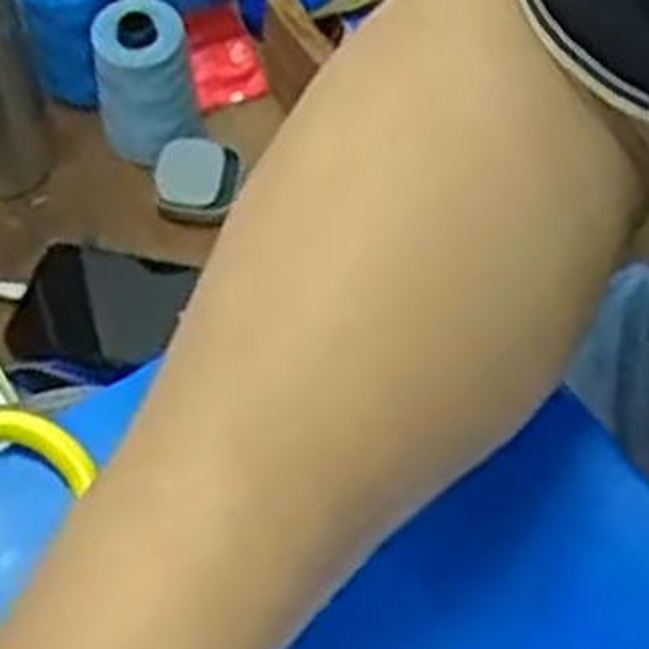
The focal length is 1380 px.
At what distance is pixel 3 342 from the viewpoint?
0.877 metres

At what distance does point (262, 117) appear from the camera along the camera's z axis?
3.241 feet

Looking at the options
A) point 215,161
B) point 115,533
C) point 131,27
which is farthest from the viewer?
point 215,161

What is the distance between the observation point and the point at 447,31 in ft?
1.082

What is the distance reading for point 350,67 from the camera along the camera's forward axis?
0.337m

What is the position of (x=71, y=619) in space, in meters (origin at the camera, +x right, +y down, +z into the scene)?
(-0.041, 0.048, 0.234)

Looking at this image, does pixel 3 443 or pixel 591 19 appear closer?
pixel 591 19

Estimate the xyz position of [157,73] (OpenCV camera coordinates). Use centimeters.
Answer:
(-10.9, -16.4, 90.0)

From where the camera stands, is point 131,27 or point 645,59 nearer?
point 645,59

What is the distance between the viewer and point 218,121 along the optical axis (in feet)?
3.193

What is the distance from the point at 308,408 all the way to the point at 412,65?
0.317 feet

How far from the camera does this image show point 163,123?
3.046ft

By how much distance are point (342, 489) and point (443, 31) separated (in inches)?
4.63

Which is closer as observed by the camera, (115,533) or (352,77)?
(115,533)

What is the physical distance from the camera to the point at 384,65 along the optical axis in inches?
13.05

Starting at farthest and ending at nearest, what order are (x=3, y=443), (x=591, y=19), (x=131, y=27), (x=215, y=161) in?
(x=215, y=161) → (x=131, y=27) → (x=3, y=443) → (x=591, y=19)

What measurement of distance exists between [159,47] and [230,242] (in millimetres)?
609

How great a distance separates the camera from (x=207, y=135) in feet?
3.149

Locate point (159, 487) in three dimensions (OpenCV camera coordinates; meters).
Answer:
(-0.029, 0.029, 0.252)

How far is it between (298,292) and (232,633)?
2.90 inches

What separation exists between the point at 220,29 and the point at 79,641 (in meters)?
0.822

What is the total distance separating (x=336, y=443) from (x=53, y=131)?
74.7 cm

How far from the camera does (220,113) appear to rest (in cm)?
97.6
